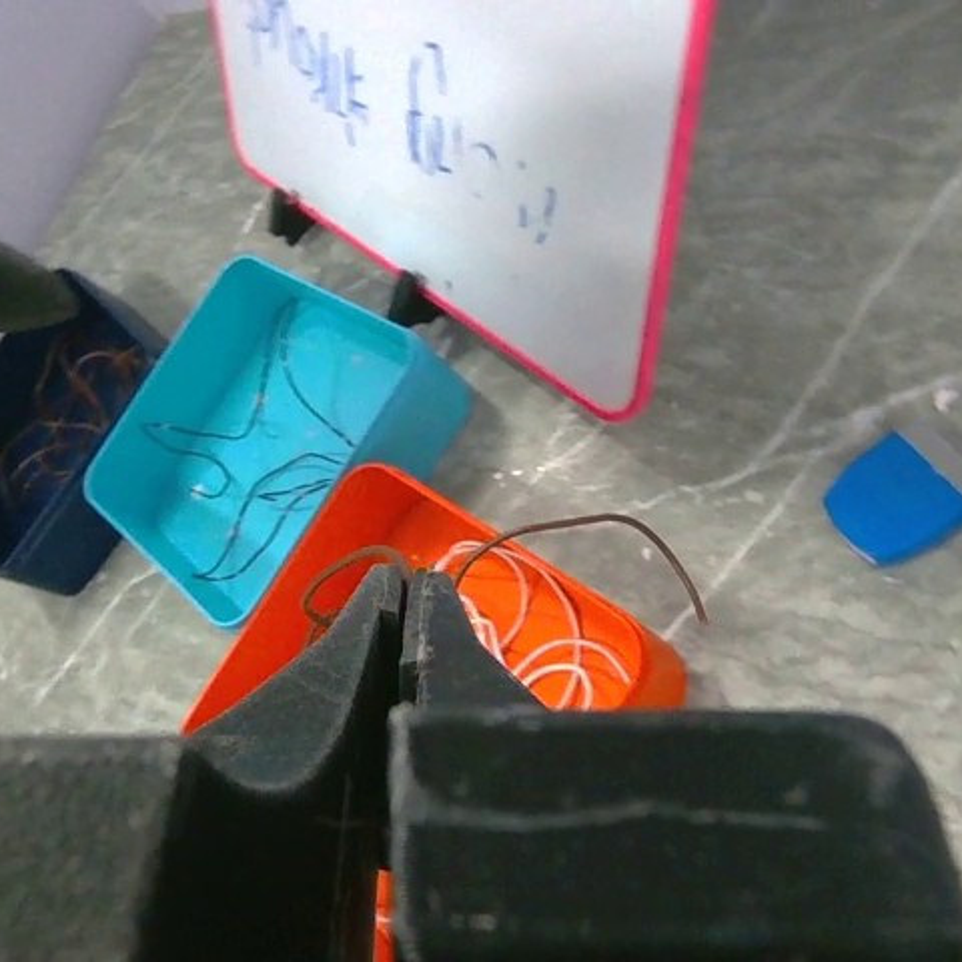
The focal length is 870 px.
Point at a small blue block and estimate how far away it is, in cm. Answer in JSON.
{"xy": [908, 492], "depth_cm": 33.7}
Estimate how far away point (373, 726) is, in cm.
8.3
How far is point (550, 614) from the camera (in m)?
0.413
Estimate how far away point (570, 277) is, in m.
0.381
